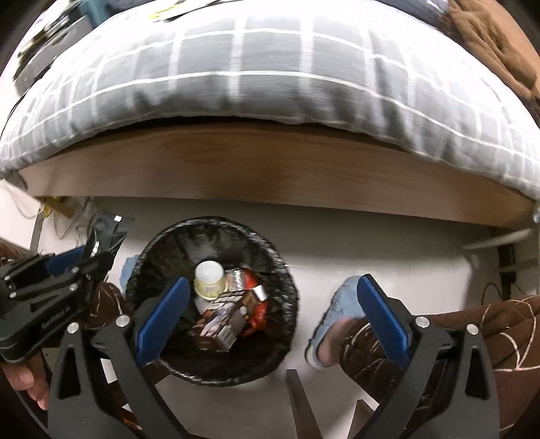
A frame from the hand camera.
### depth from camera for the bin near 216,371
roughly 266mm

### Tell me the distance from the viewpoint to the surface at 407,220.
roughly 596mm

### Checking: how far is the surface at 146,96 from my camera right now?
roughly 123mm

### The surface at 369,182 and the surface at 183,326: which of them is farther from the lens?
the surface at 183,326

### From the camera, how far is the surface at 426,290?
roughly 526mm

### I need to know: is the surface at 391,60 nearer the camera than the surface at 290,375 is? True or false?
true

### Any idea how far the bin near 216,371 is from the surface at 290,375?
roughly 284mm

